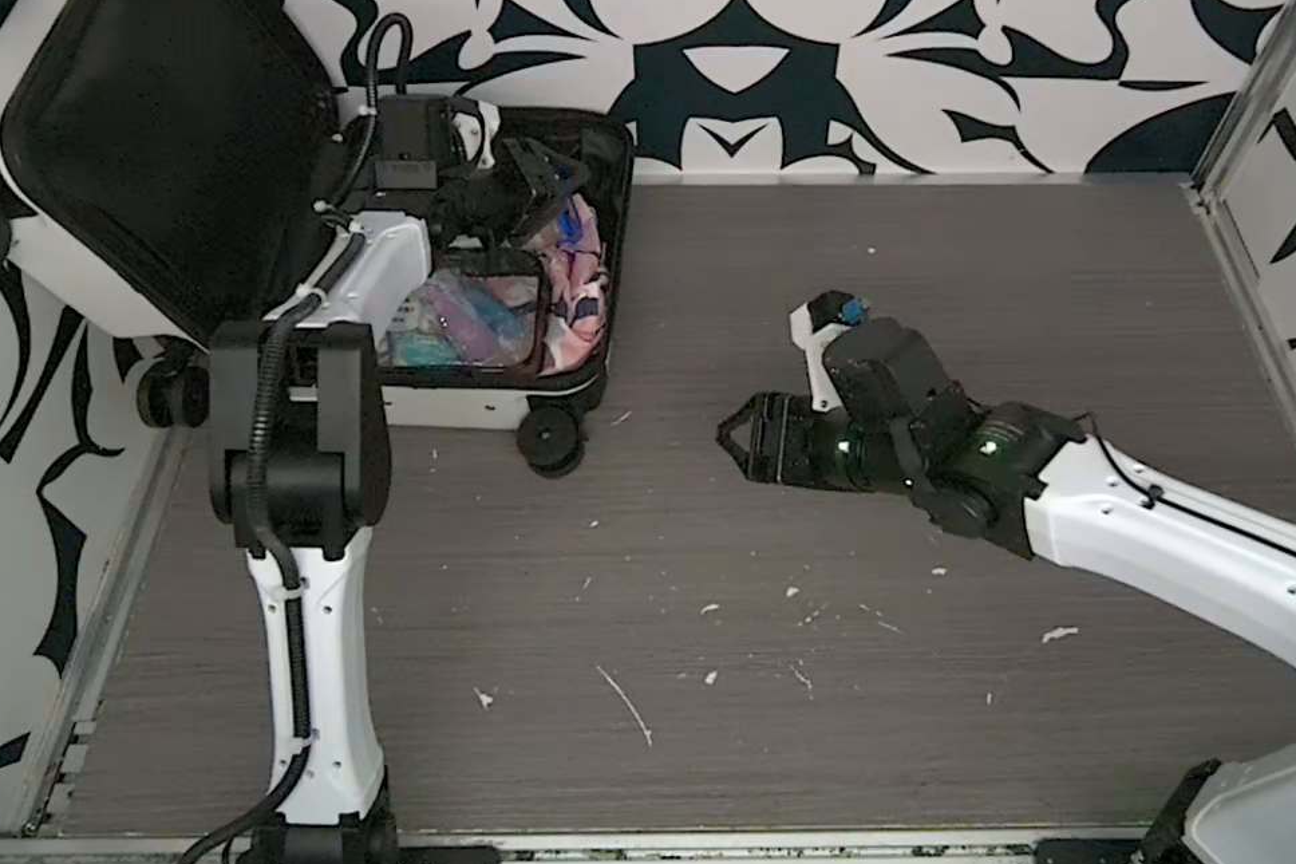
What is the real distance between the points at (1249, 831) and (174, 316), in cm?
87.4
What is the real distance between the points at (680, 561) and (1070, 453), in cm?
44.6
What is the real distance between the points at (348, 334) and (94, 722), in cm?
51.3
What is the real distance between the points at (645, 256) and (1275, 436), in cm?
69.5
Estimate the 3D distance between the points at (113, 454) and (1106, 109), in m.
1.153
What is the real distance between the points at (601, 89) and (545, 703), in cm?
66.7
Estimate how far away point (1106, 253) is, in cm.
122.3
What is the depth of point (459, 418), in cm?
99.8
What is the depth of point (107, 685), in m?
0.880
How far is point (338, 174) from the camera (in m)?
1.124
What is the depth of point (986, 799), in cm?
80.8
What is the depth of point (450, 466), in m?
0.992
